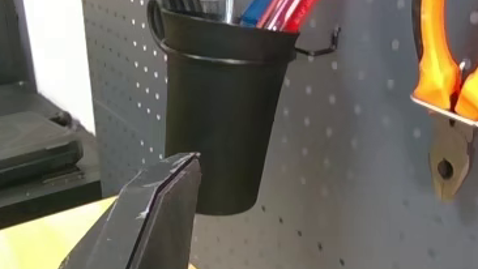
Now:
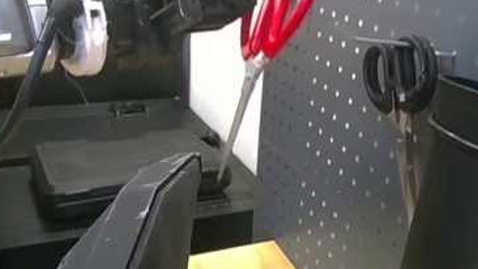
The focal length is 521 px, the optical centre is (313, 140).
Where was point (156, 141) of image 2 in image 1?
out of view
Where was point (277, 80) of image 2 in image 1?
[98, 45]
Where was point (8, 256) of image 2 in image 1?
out of view
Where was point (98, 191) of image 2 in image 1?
out of view
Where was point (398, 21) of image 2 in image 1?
out of view
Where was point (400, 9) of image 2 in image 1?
out of view
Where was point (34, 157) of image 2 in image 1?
out of view
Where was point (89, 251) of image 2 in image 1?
on the gripper
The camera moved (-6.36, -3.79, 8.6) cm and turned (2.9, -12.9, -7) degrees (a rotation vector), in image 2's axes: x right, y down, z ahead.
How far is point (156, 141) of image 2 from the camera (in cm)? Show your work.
Same point in image 1: out of view, so can't triangulate
Depth by eye ≈ 108.5 cm
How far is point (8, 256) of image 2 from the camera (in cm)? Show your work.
Same point in image 1: out of view, so can't triangulate
Depth by eye ≈ 77.7 cm
